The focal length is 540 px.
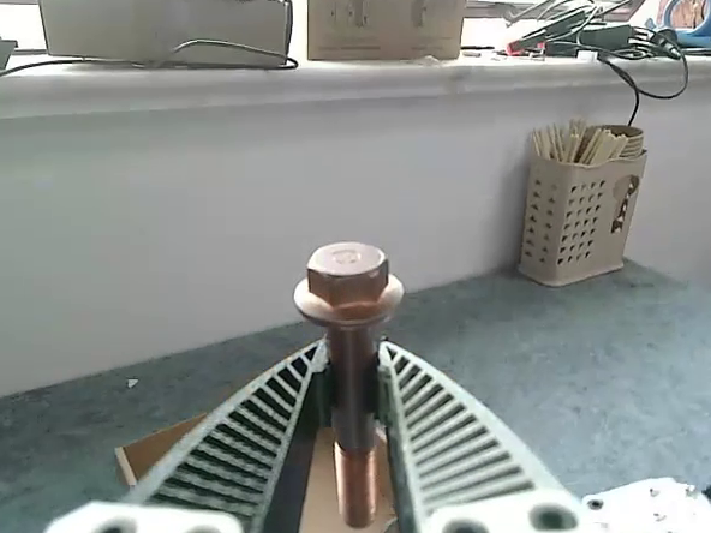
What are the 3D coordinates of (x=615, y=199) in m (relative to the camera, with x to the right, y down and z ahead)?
(0.306, -0.078, 0.641)

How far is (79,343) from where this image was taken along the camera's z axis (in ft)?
1.585

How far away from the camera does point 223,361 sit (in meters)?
0.518

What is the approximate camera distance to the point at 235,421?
101mm

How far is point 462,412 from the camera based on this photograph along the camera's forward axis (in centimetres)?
9.9

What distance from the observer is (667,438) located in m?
0.433

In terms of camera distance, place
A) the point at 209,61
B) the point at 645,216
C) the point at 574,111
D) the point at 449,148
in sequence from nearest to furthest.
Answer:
1. the point at 209,61
2. the point at 449,148
3. the point at 574,111
4. the point at 645,216

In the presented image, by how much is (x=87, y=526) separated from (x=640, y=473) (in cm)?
42.4

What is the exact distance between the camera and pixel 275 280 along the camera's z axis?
0.554m

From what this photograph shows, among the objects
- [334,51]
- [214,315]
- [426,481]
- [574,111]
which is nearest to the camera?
[426,481]

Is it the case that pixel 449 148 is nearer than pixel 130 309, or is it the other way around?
pixel 130 309

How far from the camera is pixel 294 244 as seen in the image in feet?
1.797

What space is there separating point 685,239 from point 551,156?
14.11 inches

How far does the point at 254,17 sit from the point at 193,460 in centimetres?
38.8

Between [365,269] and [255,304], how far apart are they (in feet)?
1.513

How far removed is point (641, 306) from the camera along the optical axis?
0.632m

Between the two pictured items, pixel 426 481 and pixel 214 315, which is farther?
pixel 214 315

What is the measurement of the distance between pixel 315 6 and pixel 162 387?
1.170 feet

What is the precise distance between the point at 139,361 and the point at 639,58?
624mm

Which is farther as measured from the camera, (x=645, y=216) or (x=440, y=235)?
(x=645, y=216)

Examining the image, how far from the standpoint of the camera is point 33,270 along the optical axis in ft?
1.451

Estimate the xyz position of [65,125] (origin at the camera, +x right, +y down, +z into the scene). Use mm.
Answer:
(-218, -106, 412)

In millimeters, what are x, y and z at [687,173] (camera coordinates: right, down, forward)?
(468, -131, 766)
